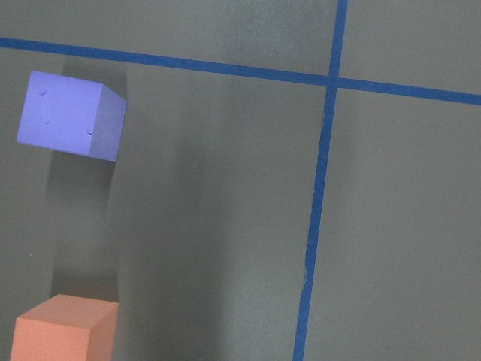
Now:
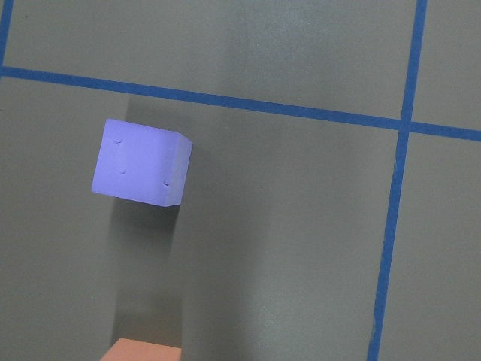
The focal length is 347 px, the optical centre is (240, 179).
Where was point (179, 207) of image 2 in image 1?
[114, 164]
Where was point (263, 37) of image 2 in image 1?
out of view
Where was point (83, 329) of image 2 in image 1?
[21, 286]
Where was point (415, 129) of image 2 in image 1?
[342, 85]
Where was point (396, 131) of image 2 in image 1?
[324, 88]
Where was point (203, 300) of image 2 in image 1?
[139, 255]
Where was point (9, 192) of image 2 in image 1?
out of view
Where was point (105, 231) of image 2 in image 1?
[42, 189]
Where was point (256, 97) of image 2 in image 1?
[189, 56]
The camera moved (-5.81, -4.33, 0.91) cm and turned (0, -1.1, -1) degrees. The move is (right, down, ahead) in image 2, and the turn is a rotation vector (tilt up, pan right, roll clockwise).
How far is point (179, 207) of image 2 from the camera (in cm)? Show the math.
Same point in image 1: (114, 164)
Lens distortion: small
With the camera's turn undone = (114, 164) rotated by (0, 1.1, 1) degrees = (122, 162)
Shift in x = 122 − 179 = -57 px
Pixels from centre = 122 − 240 = -118 px
Depth = (focal length × move right − pixels from centre × move ahead) ÷ shift = (347 × (-5.81) − (-118) × 0.91) ÷ (-57) = (-2016.07 − (-107.38)) ÷ (-57) = -1908.69 ÷ (-57) = 33.5 cm
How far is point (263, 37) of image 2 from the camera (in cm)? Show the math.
Same point in image 1: out of view, so can't triangulate
Depth by eye ≈ 33.7 cm
